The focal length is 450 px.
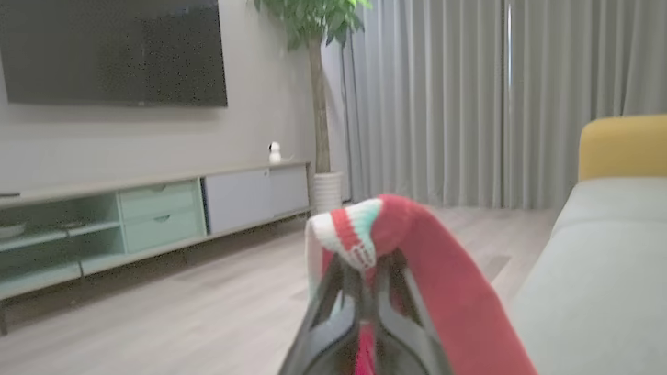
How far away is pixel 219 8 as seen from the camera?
294.8 centimetres

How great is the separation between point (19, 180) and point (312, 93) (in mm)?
2022

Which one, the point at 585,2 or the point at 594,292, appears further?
the point at 585,2

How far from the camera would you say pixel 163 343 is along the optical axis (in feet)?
4.98

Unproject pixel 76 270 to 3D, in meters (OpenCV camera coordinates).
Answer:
(-1.045, 0.344, 1.886)

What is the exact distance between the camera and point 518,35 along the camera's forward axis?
3303 millimetres

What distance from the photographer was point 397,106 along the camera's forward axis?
389.6cm

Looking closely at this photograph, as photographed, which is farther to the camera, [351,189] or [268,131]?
[351,189]

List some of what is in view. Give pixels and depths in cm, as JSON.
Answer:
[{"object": "low media console", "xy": [122, 225], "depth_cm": 205.7}, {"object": "flat-screen television", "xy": [105, 21], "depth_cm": 228.6}, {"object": "potted plant", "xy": [310, 3], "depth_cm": 324.1}]

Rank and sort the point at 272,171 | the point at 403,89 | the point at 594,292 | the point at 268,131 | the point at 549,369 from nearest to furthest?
the point at 549,369
the point at 594,292
the point at 272,171
the point at 268,131
the point at 403,89

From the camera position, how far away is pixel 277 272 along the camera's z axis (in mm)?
2212

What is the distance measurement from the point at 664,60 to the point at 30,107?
3.58m

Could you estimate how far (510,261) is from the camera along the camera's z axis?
210.0 centimetres

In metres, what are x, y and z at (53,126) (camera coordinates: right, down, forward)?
(-1.273, -0.277, 2.164)

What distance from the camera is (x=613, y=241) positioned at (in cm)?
104.3

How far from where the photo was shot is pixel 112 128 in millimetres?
2390

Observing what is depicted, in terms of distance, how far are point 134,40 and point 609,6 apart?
292.2cm

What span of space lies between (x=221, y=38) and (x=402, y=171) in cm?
182.7
